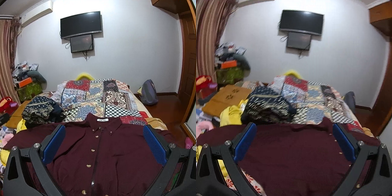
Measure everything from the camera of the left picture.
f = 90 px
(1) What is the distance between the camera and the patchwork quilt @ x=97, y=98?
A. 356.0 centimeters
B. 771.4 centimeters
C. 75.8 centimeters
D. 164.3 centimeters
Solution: C
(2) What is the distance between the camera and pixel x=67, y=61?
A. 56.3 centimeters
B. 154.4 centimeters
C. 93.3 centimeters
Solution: B
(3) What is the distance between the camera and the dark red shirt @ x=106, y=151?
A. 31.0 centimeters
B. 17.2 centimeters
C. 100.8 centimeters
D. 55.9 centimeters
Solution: A
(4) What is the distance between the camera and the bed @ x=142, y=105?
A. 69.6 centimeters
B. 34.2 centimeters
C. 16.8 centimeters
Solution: A
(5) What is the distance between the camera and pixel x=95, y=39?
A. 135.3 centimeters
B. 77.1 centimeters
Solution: A
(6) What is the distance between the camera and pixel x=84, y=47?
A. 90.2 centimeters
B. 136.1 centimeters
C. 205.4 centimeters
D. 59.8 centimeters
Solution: B
